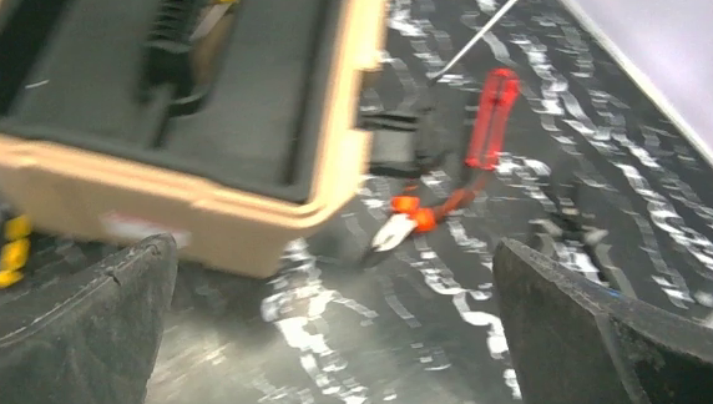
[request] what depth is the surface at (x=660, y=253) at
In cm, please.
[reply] 56.6 cm
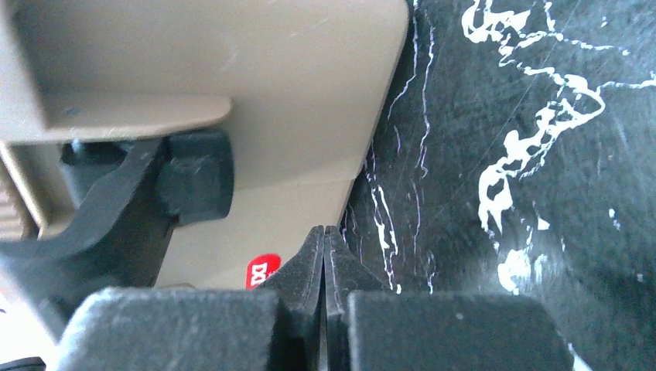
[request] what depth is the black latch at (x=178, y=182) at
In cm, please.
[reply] 13.0 cm
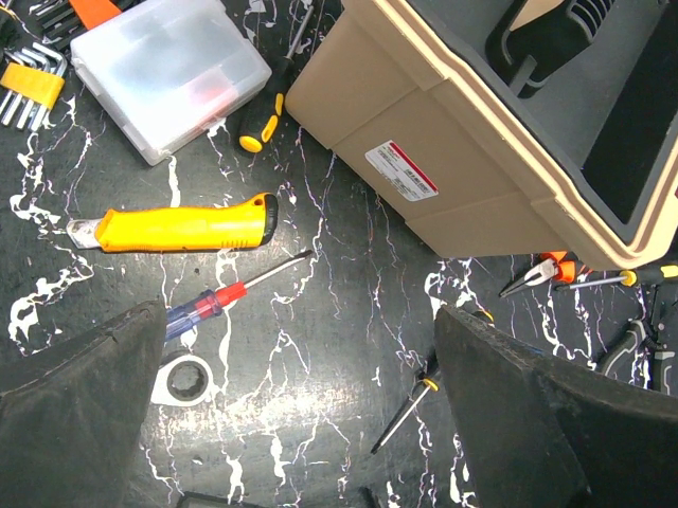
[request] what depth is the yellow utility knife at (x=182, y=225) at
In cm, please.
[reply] 30.9 cm
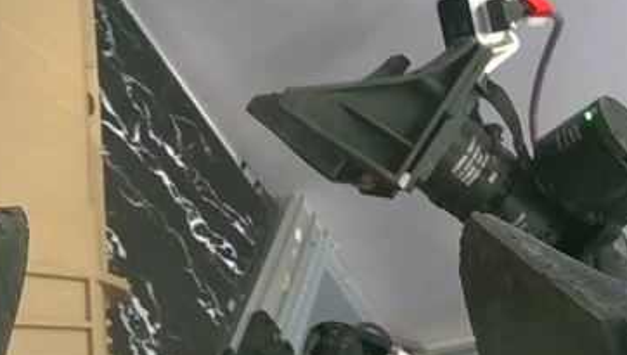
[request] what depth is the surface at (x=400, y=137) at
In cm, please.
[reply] 43.0 cm
